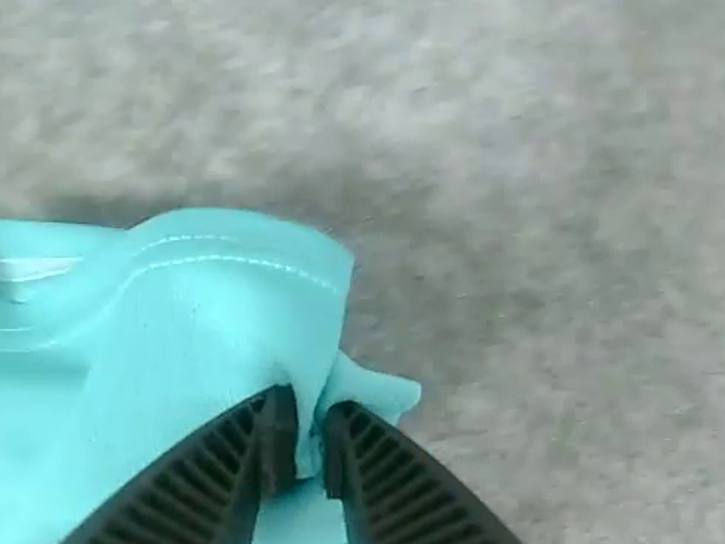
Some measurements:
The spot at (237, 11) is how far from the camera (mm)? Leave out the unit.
194
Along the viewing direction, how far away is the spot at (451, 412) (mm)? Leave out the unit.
213
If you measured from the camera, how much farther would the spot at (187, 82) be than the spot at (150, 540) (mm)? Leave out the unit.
106
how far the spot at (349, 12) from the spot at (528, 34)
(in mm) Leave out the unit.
56
